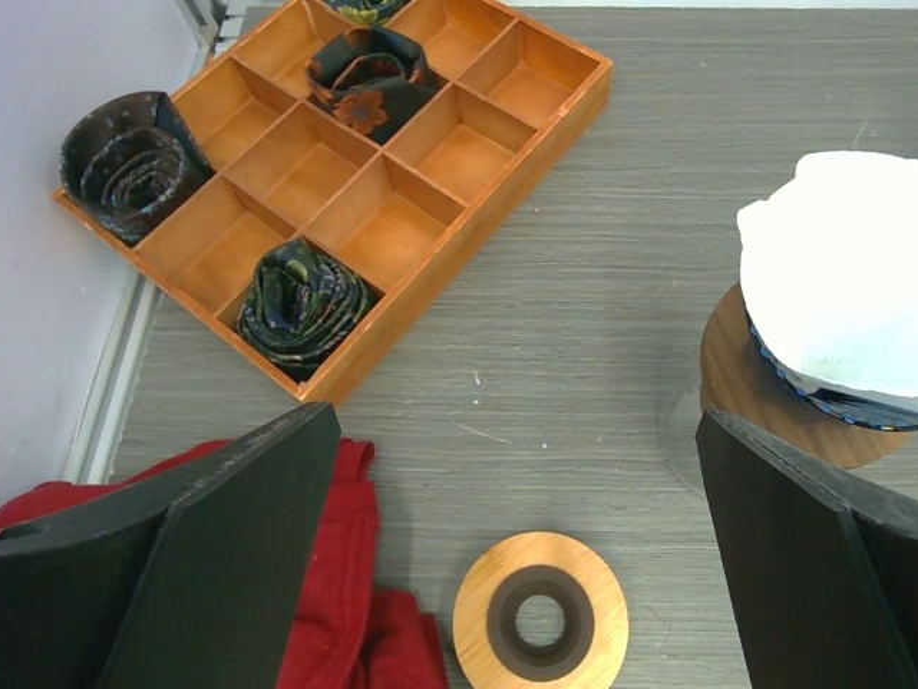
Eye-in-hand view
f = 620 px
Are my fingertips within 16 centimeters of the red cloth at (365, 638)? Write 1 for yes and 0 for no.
0
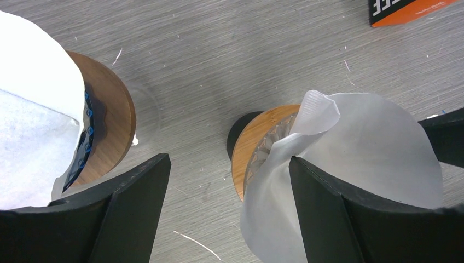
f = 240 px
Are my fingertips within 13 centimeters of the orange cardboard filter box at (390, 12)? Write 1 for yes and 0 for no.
0
